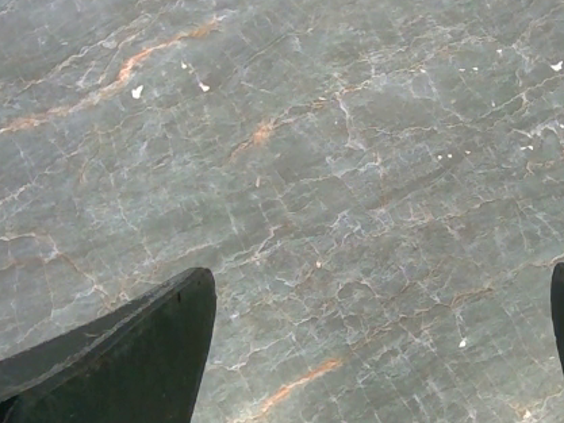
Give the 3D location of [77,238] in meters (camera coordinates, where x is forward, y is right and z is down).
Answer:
(0.411, -0.130, 0.018)

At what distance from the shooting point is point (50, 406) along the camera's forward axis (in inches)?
3.26

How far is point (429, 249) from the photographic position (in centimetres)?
38.4

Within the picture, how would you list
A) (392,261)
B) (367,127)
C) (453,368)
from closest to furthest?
(453,368)
(392,261)
(367,127)

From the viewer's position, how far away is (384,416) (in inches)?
13.88

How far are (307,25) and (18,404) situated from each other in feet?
1.36

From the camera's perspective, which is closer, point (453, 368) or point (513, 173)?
point (453, 368)

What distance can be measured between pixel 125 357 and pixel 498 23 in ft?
1.39

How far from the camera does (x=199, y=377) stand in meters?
0.14

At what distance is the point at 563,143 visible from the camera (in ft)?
1.31

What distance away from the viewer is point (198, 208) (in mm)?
409

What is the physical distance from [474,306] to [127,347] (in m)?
0.31

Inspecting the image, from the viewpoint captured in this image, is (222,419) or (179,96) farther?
(179,96)

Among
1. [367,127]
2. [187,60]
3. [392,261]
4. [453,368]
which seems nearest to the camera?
[453,368]

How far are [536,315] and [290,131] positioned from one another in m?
0.21

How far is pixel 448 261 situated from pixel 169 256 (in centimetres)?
18.3

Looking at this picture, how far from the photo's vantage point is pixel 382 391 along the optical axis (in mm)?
358

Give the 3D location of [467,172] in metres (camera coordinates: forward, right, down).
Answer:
(0.400, 0.131, -0.028)

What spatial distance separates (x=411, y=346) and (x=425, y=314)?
2.3 centimetres

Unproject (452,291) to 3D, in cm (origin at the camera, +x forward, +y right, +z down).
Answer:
(37.3, 11.2, 5.3)

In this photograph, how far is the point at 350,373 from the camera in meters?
0.36

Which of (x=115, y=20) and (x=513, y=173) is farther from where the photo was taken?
(x=115, y=20)

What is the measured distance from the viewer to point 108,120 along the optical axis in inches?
17.24
